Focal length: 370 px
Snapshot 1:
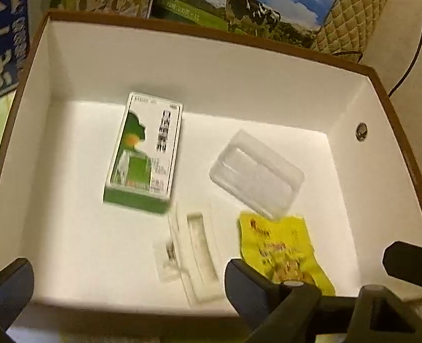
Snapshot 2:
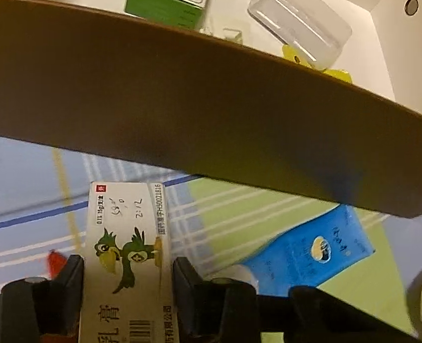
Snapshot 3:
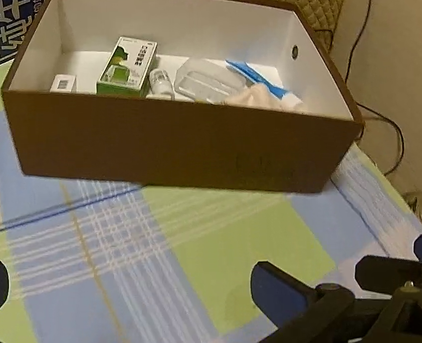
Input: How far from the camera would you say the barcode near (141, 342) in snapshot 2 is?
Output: 12.5 centimeters
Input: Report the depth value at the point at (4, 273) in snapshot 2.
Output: 17.4 centimeters
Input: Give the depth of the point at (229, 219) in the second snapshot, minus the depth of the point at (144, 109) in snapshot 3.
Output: -7.0 centimeters
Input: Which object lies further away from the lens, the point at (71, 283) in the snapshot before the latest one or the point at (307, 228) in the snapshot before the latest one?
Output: the point at (307, 228) in the snapshot before the latest one
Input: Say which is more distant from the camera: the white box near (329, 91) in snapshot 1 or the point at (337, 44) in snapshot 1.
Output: the point at (337, 44) in snapshot 1
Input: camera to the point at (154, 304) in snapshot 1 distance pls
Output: 29.0 centimeters
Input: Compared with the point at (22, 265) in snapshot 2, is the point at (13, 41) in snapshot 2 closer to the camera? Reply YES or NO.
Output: YES
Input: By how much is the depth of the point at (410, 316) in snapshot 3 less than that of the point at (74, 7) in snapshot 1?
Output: 25.8 centimeters
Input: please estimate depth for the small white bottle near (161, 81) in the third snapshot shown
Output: 46.0 centimeters
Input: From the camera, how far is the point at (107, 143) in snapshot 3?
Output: 33.3 centimeters
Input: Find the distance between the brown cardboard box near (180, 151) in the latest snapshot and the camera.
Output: 35.0 centimeters
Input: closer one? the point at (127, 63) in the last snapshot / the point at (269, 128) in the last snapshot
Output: the point at (269, 128) in the last snapshot
